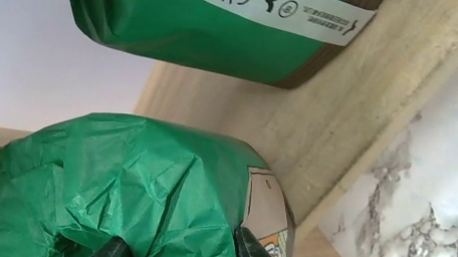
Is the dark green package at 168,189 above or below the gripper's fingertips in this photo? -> Above
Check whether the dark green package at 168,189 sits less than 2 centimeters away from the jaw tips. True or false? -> False
